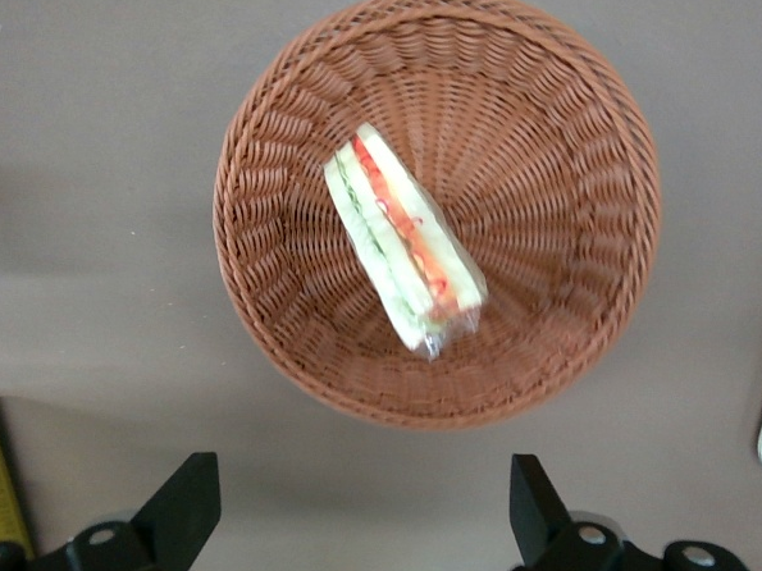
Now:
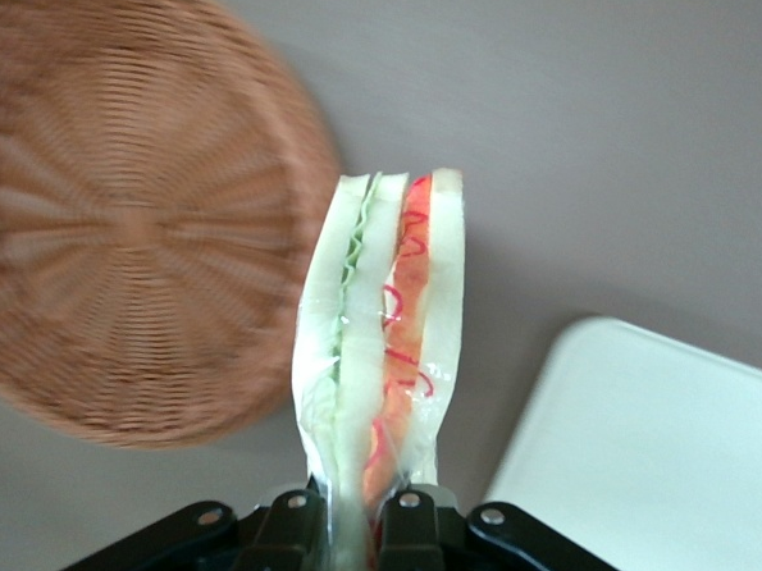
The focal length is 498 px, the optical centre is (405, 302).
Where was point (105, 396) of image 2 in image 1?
[436, 389]
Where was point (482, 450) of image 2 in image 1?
out of view
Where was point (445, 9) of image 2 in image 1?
out of view
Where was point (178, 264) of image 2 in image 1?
[469, 254]
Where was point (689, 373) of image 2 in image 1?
out of view
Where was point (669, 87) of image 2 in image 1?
out of view
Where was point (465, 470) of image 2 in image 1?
[751, 354]
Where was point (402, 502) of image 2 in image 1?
on the gripper
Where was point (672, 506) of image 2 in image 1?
out of view
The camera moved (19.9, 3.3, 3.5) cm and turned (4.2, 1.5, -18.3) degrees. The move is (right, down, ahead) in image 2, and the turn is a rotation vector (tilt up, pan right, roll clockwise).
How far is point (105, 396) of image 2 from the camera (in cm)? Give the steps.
In image 1: (436, 389)
Lens distortion: small
Corrected for the turn = (436, 389) rotated by (-4.2, -1.5, 18.3) degrees = (388, 430)
Disparity in x = 388 - 105 = 283 px
Pixels from centre = 388 - 405 = -17 px
Depth = (focal length * move right - pixels from centre * move ahead) / disparity = (498 * 19.9 - (-17) * 3.5) / 283 = (9910.2 - (-59.5)) / 283 = 9969.7 / 283 = 35.2 cm
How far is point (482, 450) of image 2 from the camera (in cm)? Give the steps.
In image 1: out of view, so can't triangulate
Estimated depth: about 37.0 cm
